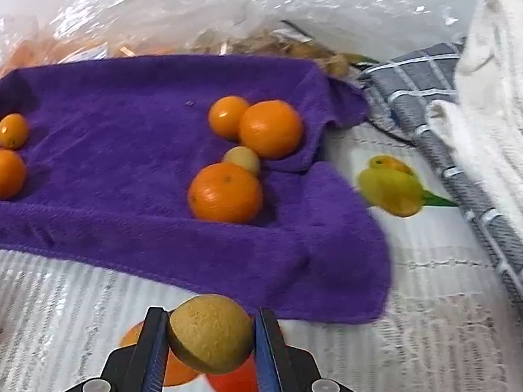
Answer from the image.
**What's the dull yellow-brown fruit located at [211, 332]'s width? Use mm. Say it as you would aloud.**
Twenty-five millimetres.

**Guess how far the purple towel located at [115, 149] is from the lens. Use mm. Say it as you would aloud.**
Two hundred seventy-seven millimetres.

